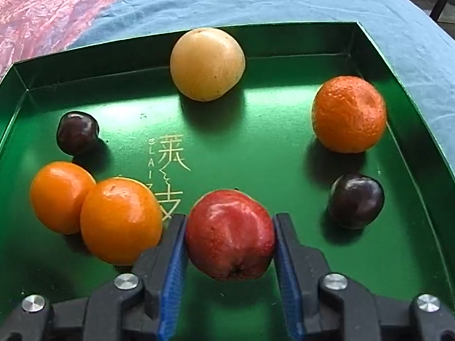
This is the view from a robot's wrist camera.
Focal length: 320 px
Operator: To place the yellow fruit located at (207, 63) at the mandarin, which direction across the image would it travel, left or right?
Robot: right
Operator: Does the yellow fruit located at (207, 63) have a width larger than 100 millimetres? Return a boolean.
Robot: false
